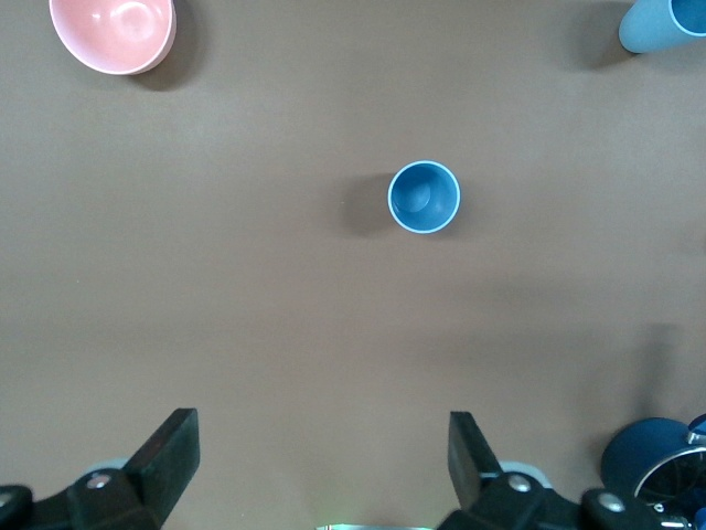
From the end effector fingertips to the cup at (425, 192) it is forty-four centimetres.
